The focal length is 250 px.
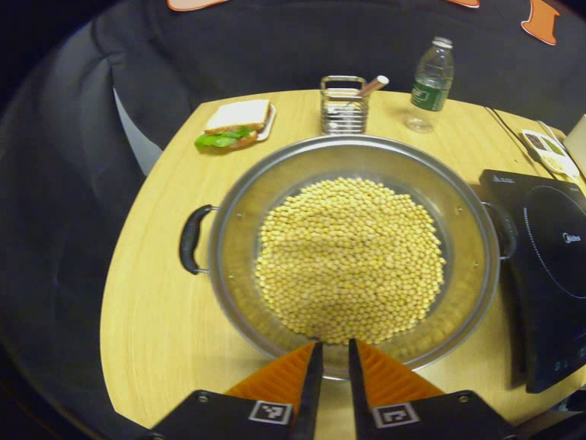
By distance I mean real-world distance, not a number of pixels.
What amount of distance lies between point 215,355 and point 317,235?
0.191 m

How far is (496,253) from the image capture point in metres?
0.163

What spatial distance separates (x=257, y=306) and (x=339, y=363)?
9.8 centimetres

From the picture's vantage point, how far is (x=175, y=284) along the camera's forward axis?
10.51 inches

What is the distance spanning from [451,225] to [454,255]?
0.039 metres

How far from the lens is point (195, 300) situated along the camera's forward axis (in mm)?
252

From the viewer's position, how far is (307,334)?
20.8 cm

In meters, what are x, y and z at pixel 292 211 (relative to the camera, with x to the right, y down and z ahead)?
(-0.001, -0.012, 0.291)

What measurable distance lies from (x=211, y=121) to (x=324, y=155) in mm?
245

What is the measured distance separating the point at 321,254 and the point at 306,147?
5.44 inches

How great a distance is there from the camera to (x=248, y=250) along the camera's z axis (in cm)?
25.6

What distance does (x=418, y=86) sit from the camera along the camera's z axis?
0.990ft

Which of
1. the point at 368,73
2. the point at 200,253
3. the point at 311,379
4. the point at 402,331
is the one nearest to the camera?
the point at 311,379

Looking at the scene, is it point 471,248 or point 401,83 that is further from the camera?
point 401,83

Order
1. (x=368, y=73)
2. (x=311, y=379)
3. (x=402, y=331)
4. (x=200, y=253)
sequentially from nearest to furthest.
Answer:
(x=311, y=379) < (x=402, y=331) < (x=200, y=253) < (x=368, y=73)

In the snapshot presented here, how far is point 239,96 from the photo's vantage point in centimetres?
54.0

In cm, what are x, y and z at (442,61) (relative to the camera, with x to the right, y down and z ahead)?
(20.9, -28.4, 24.0)

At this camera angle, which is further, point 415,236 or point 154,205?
point 154,205

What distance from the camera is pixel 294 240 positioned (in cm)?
27.0

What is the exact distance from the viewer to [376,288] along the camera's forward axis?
8.86 inches

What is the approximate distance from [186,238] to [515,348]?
1.291 feet

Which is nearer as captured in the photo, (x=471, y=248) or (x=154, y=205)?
(x=471, y=248)

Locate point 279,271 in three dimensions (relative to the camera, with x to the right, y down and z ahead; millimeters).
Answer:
(-16, 62, 254)
